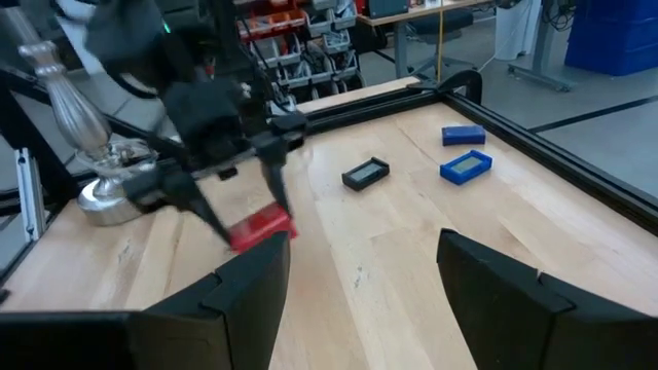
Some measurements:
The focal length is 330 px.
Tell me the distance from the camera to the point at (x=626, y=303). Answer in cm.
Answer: 26.5 centimeters
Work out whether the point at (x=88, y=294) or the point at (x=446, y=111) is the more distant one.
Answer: the point at (x=446, y=111)
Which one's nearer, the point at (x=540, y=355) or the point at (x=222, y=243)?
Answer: the point at (x=540, y=355)
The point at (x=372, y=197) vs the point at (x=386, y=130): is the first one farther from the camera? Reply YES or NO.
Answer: NO
